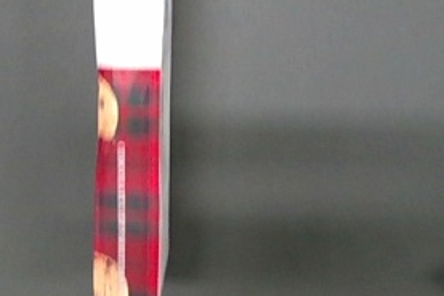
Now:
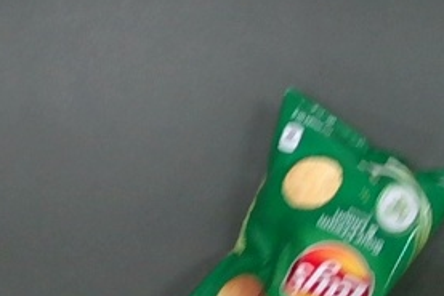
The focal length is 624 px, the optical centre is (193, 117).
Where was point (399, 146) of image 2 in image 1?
out of view
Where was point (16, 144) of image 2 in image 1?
[300, 56]
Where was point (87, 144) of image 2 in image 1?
[393, 68]
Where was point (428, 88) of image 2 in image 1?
out of view
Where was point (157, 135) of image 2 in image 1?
out of view
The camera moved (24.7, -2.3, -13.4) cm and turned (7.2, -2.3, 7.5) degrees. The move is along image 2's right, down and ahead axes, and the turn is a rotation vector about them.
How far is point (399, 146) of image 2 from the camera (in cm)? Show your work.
In image 1: out of view, so can't triangulate
Estimated depth: about 53.5 cm
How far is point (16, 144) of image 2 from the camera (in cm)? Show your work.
In image 1: (300, 56)
Lens distortion: small
With the camera's turn undone = (300, 56) rotated by (-7.2, 2.3, -7.5) degrees = (321, 119)
Parallax in x = 321 - 16 = 305 px
Pixels from centre = 321 - 193 = 128 px
Depth = (focal length * move right - pixels from centre * move ahead) / parallax = (624 * 24.7 - 128 * (-13.4)) / 305 = (15412.8 - (-1715.2)) / 305 = 17128 / 305 = 56.2 cm
